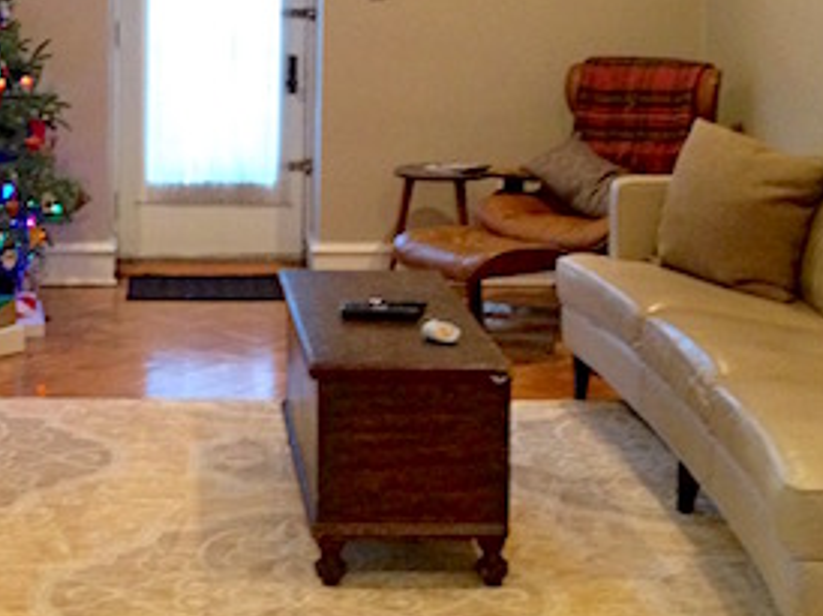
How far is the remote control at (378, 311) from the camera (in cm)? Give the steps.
Edge pixels: (340, 309), (426, 309)
Actual size parallel to the image plane ≈ 21.4 cm
Size in the image = 426 - 340 = 86 px
Focal length ≈ 1650 px
Distance from the camera = focal length * actual size / size in the image = 1650 * 21.4 / 86 = 410.6 cm
